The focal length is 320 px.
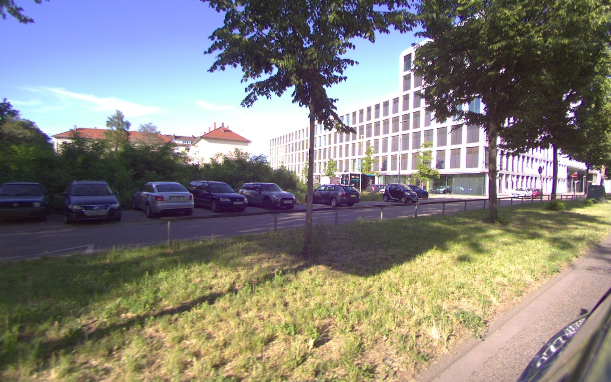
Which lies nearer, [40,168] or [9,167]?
[40,168]

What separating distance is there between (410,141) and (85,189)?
5112 centimetres

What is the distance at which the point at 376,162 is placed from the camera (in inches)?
2510

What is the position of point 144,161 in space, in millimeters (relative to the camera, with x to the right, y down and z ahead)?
(-10782, -1678, 21728)

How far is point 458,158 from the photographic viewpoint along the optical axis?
153 feet

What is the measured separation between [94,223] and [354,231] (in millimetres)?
9651

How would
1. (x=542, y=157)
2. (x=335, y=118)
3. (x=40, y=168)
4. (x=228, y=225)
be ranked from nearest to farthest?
(x=335, y=118), (x=228, y=225), (x=40, y=168), (x=542, y=157)

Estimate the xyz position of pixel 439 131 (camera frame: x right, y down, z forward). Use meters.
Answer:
(21.94, -8.54, 50.01)

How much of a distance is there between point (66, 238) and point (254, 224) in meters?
5.71

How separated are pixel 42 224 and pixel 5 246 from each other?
4.36 m

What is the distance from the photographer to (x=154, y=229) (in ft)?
34.3

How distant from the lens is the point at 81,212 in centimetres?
1111

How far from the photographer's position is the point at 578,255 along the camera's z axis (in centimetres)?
691

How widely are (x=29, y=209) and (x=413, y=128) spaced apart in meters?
55.3

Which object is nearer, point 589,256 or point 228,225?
point 589,256

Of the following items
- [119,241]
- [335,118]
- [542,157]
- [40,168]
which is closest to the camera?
[335,118]

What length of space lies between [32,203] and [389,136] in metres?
56.2

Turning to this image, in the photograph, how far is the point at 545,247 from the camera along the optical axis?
7.38m

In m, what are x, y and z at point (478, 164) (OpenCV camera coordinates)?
(24.58, -3.06, 43.80)

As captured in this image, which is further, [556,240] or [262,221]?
[262,221]

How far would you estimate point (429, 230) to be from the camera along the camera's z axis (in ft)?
30.0

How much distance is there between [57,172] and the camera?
15581 millimetres

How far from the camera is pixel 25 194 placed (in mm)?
11856
